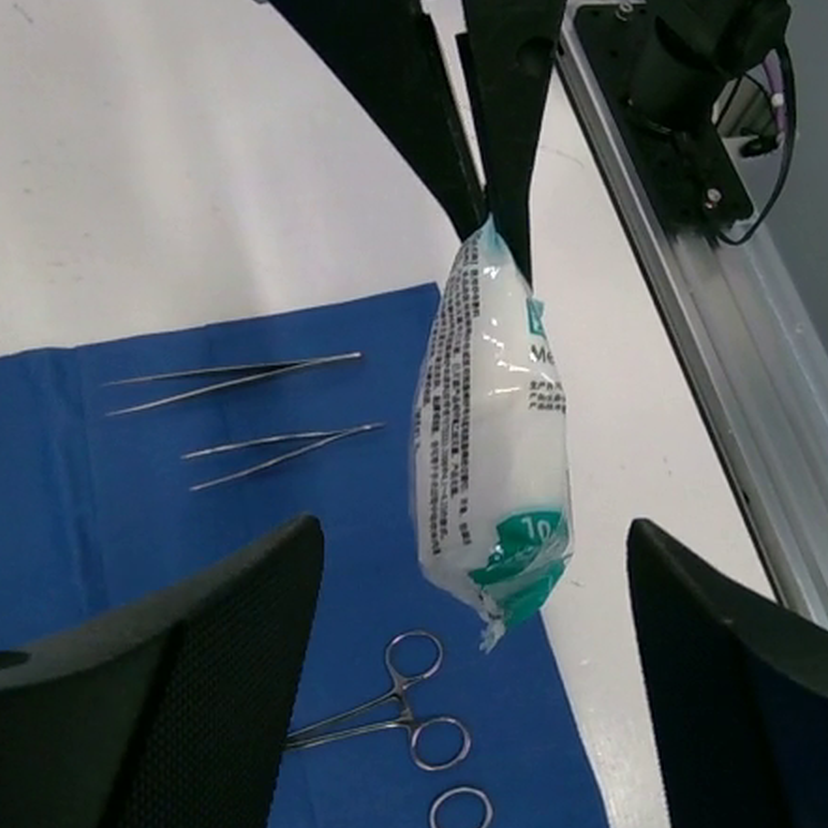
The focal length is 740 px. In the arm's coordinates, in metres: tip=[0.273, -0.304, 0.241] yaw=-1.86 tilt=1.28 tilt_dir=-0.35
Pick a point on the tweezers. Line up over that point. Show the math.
Tweezers: pixel (265, 369)
Spot straight below the gripper: (472, 532)
Offset right in the picture: about -0.084 m
Offset up in the picture: about 0.146 m
Picture right, in the arm's axes = (cos(yaw), sin(yaw)) = (cos(-1.86), sin(-1.86)) = (-0.285, -0.958)
Picture up, in the arm's axes = (-sin(yaw), cos(yaw)) = (0.958, -0.285)
Move = offset right * picture right + offset up * picture up = -0.084 * (-0.285, -0.958) + 0.146 * (0.958, -0.285) = (0.164, 0.039) m
New position = tip + move = (0.273, -0.304) + (0.164, 0.039) = (0.437, -0.265) m
Length of the move = sqrt(0.164^2 + 0.039^2) = 0.169 m
Already lined up (within 0.02 m)? 0.169 >= 0.02, so no
